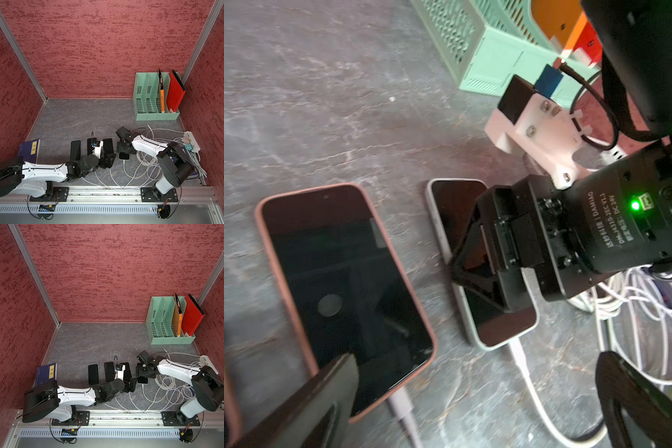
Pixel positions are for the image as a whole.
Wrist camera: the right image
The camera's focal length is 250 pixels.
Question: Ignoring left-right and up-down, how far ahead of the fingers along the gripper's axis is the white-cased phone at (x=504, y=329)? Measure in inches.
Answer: 3.8 in along the approach axis.

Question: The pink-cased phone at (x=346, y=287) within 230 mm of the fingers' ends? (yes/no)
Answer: yes

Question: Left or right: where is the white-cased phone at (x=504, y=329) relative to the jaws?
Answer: Looks like right.

